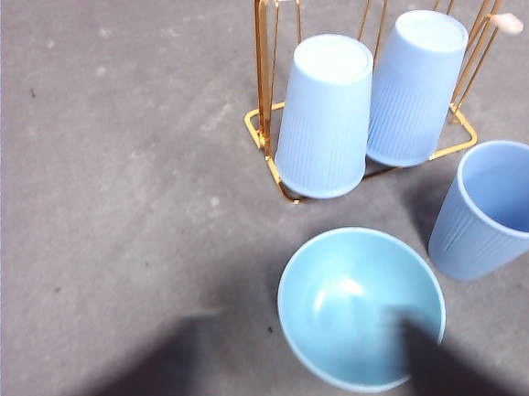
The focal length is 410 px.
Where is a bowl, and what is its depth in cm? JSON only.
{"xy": [350, 276], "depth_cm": 35.2}
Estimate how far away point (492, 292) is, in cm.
37.5
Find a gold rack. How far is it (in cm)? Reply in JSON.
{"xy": [477, 49], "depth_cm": 39.9}
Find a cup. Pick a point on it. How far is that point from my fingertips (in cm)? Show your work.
Where the fingertips would meet: at (303, 319), depth ≈ 12.3 cm
Cup: at (509, 200), depth ≈ 36.0 cm
Forward = object depth − fingertip depth = 36.0 − 12.3 = 23.7 cm
Right of the fingertips ≈ 18.0 cm
Down from the fingertips ≈ -4.6 cm
Total distance = √(forward² + right² + down²) = √(23.7² + 18.0² + (-4.6)²) = 30.1 cm
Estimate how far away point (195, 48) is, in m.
0.524
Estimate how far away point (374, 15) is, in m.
0.582
